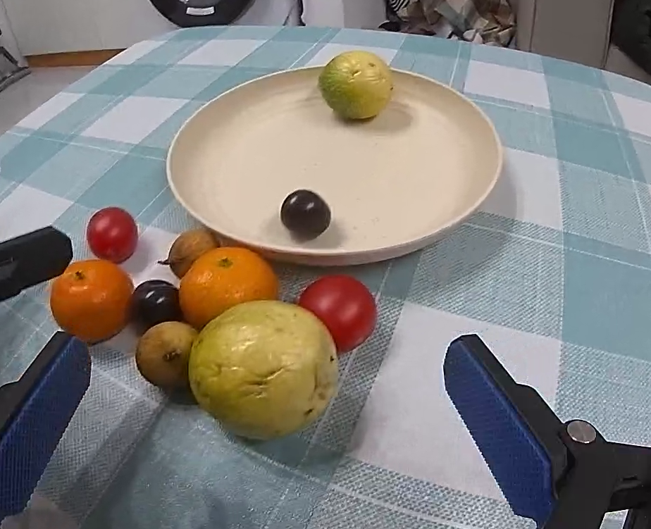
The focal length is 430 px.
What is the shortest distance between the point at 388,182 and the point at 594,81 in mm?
287

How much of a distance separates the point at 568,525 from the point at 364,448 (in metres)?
0.107

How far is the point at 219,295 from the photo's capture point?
162 mm

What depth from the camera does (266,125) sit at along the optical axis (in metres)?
0.295

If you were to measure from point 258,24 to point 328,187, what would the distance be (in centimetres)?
114.9

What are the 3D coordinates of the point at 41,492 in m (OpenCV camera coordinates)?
(-0.112, 0.099, 0.132)

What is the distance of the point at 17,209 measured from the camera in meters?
0.257

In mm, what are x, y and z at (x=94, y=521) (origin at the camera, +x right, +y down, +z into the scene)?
(-83, 103, 127)

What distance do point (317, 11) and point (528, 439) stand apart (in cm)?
130.7

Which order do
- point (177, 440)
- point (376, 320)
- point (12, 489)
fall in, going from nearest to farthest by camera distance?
point (12, 489) < point (177, 440) < point (376, 320)

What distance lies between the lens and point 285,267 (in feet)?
0.691

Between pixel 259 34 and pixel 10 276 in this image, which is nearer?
pixel 10 276

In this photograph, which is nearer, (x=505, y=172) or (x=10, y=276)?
(x=10, y=276)

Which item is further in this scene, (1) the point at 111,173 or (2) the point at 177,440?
(1) the point at 111,173

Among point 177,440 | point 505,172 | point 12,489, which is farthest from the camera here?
point 505,172

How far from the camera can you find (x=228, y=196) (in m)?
0.245

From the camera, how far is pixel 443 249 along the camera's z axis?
0.215m

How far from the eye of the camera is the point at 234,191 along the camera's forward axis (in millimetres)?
249

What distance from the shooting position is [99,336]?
0.570ft

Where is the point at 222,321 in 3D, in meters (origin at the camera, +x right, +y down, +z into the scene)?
(-0.033, 0.019, 0.138)

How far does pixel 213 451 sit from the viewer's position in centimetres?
15.1

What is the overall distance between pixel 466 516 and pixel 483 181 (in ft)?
0.532

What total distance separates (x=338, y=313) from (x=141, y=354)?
0.077 meters
